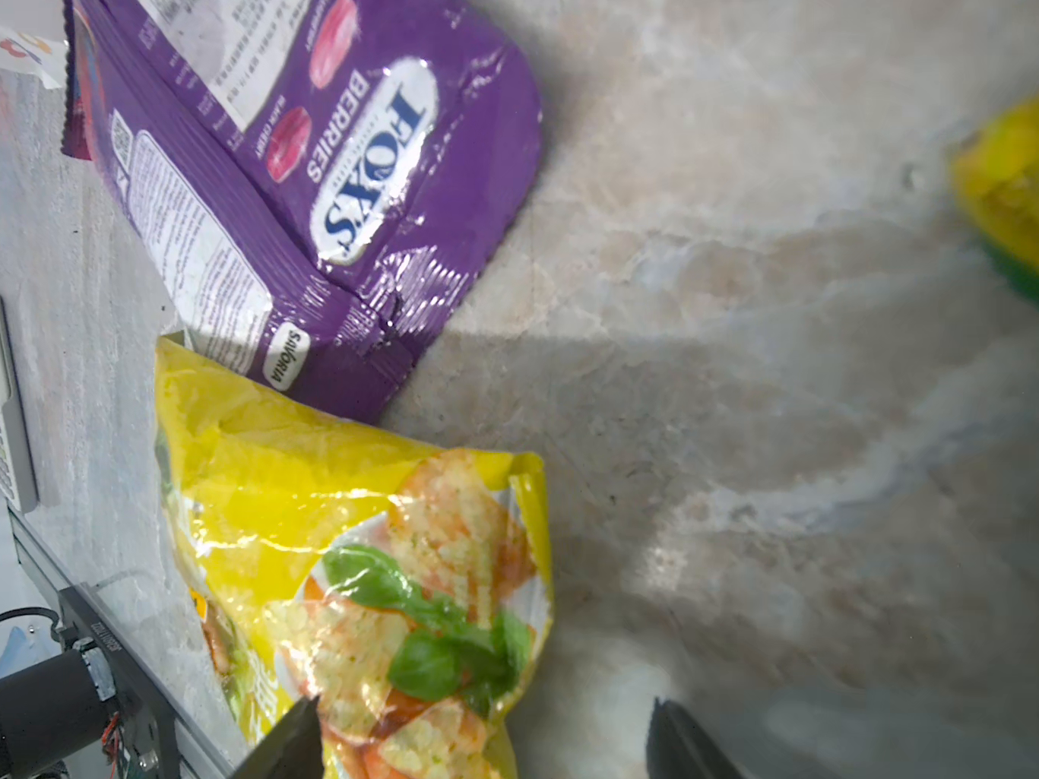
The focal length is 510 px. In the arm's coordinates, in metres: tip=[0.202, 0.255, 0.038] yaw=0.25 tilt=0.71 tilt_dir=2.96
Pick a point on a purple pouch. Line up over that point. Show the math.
Purple pouch: pixel (365, 95)
Where the gripper would land: (569, 661)
Offset right in the image ≈ -0.043 m
Offset up in the image ≈ 0.114 m
Image right, in the arm's axes = (cos(yaw), sin(yaw)) = (cos(0.25), sin(0.25)) = (0.969, 0.247)
Image up, in the arm's axes = (-sin(yaw), cos(yaw)) = (-0.247, 0.969)
Move = offset right × image right + offset up × image up = -0.043 × (0.969, 0.247) + 0.114 × (-0.247, 0.969) = (-0.070, 0.100) m
Goal = tip + move = (0.202, 0.255) + (-0.070, 0.100) = (0.132, 0.355) m
Length of the move = √((-0.070)² + 0.100²) = 0.122 m
Lined up already (within 0.02 m)? 0.122 ≥ 0.02, so no
